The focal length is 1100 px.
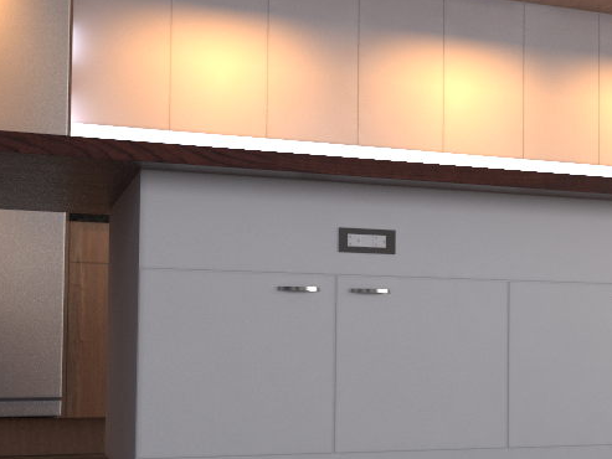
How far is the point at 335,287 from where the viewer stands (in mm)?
3001

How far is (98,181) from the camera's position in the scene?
3.14m

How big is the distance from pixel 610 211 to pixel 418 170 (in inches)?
26.5

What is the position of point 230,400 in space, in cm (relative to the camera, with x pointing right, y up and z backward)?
(-20, -45, -290)

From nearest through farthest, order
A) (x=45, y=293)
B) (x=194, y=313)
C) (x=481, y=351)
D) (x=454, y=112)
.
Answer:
(x=194, y=313)
(x=481, y=351)
(x=45, y=293)
(x=454, y=112)

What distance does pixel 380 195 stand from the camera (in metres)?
3.06

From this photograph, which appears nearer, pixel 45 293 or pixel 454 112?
pixel 45 293

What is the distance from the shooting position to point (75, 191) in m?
3.34

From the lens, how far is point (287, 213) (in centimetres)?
299

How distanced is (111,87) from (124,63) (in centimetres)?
14

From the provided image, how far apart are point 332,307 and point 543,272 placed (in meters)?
0.65

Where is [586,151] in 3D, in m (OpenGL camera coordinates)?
(1.61, 0.45, -6.22)

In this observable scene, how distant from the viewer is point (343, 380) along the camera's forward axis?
298 cm

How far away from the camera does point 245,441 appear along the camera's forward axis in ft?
9.49

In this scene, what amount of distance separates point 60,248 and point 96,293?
243 mm

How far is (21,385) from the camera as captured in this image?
187 inches

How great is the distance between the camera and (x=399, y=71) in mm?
5978

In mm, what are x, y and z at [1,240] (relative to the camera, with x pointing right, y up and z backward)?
(-1250, -51, -4792)

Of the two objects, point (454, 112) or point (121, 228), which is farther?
point (454, 112)

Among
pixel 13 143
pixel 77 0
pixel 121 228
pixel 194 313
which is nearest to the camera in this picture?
pixel 13 143

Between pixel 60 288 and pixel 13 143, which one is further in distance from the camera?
pixel 60 288

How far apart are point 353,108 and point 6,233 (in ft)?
6.42

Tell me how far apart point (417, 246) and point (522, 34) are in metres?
3.44
